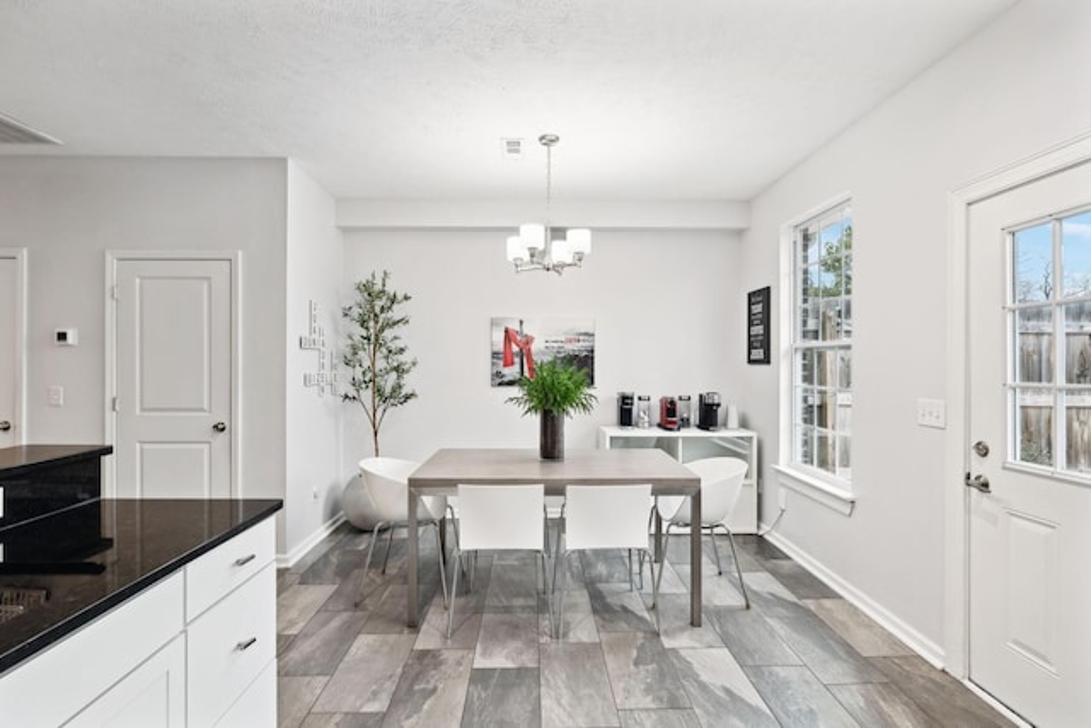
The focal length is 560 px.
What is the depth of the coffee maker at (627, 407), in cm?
469.5
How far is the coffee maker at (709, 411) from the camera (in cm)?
458.2
